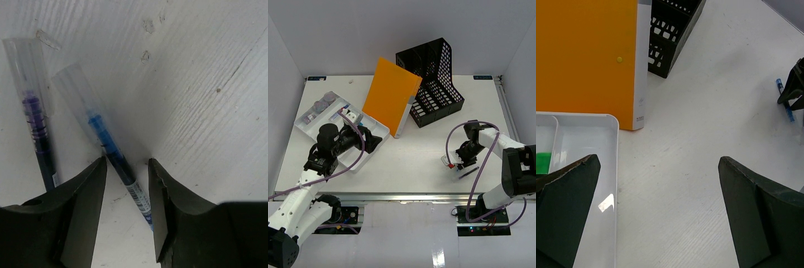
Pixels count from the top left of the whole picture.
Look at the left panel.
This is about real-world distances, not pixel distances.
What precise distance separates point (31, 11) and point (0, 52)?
0.027 meters

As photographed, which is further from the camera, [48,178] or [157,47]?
[48,178]

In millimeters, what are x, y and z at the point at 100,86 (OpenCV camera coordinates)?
(-19, -27, 125)

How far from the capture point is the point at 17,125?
0.441 ft

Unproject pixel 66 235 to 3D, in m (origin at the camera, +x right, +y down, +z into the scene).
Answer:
(-0.019, 0.029, 0.062)

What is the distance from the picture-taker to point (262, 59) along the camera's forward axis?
0.121 meters

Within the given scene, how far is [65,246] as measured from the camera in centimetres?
6.5

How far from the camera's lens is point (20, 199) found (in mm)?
164

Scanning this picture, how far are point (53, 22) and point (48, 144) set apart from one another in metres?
0.069

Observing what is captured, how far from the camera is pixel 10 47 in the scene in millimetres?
113

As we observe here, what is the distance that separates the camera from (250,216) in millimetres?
33

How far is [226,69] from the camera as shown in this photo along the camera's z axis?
123 mm

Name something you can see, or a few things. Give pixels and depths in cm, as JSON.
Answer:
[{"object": "blue pen", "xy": [108, 150], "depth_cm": 14.1}, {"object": "purple pen", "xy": [35, 123], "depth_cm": 12.8}]

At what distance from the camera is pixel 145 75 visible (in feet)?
0.403

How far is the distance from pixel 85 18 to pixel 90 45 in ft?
0.043

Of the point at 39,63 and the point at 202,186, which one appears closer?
the point at 39,63

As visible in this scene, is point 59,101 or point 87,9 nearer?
point 87,9

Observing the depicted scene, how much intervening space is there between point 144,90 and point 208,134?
5.2 centimetres
